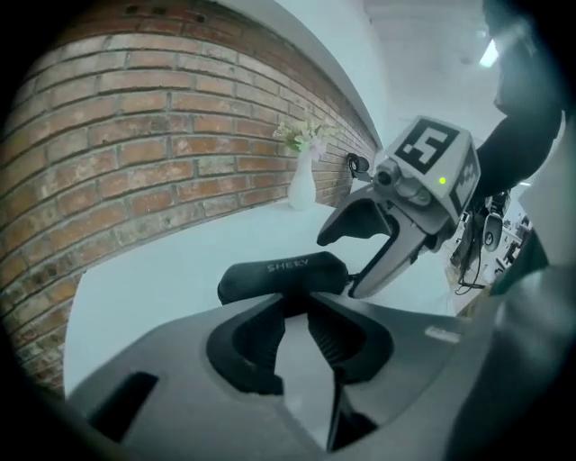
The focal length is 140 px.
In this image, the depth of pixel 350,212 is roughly 0.182 m.
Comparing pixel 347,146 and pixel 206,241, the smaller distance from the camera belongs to pixel 206,241.
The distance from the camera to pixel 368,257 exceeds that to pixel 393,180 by 0.158 m.
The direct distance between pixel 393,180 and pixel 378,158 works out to 2.932 m.
